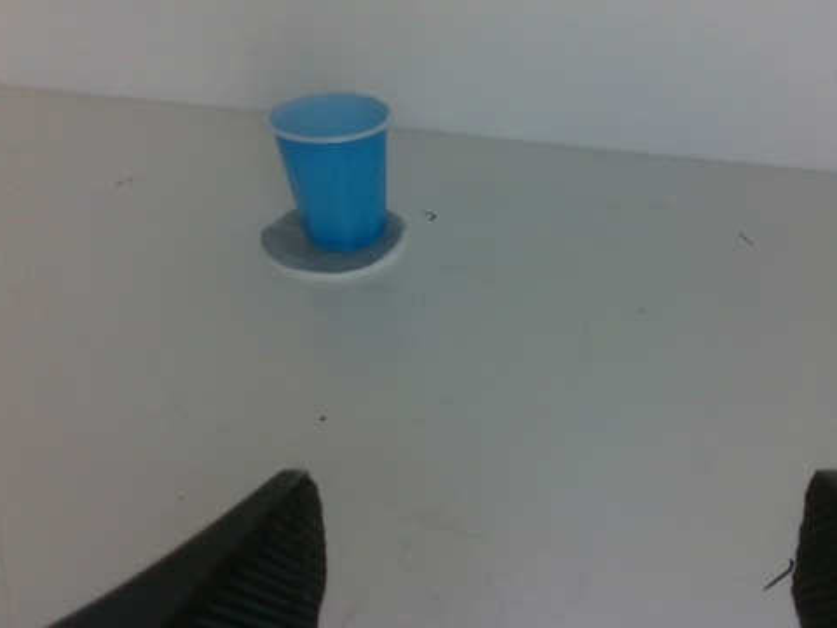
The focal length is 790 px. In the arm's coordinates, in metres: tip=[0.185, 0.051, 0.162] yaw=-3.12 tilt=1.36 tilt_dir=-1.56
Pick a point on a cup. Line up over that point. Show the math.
Cup: at (326, 128)
Spot straight below the gripper: below the picture
Gap right in the picture ≈ -0.123 m
Gap up in the picture ≈ 0.373 m
Picture right, in the arm's axes = (cos(yaw), sin(yaw)) = (cos(-3.12), sin(-3.12)) = (-1.000, -0.022)
Picture up, in the arm's axes = (-sin(yaw), cos(yaw)) = (0.022, -1.000)
Move = gap right × picture right + gap up × picture up = -0.123 × (-1.000, -0.022) + 0.373 × (0.022, -1.000) = (0.131, -0.370) m
New position = tip + move = (0.185, 0.051) + (0.131, -0.370) = (0.316, -0.319) m
Length of the move = √(0.131² + (-0.370)²) = 0.393 m
Lined up already (within 0.02 m)? 0.393 ≥ 0.02, so no
